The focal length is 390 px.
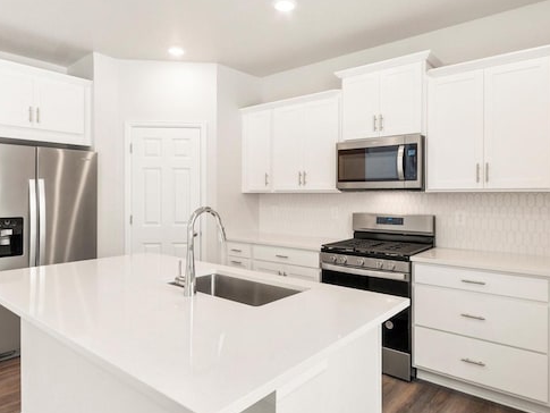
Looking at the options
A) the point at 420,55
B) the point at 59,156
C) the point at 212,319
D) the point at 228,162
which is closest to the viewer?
the point at 212,319

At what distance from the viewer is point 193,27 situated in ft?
10.6

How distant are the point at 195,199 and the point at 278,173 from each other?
915 mm

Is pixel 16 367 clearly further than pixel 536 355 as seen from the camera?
Yes

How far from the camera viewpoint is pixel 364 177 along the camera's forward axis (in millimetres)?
3268

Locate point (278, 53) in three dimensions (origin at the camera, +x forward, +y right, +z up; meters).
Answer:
(3.83, 0.04, 1.51)

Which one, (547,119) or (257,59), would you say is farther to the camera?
(257,59)

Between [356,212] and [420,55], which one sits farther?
[356,212]

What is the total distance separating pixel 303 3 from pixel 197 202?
221 cm

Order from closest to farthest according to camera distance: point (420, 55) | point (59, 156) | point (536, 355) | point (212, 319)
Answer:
point (212, 319) < point (536, 355) < point (420, 55) < point (59, 156)

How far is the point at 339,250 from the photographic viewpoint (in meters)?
3.15

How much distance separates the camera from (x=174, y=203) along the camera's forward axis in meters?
4.14

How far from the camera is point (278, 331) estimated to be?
1314 millimetres

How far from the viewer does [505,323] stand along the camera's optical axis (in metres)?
2.41

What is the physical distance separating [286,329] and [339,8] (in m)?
2.43

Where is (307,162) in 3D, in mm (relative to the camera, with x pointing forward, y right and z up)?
(3770, 320, 425)

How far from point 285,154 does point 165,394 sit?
3.20 metres

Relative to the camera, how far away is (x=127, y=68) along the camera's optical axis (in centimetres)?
403

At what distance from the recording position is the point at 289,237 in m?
4.01

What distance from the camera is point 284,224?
441cm

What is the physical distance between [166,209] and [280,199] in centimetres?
125

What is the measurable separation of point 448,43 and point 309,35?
45.5 inches

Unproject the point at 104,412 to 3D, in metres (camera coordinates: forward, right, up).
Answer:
(1.66, -0.70, -0.84)
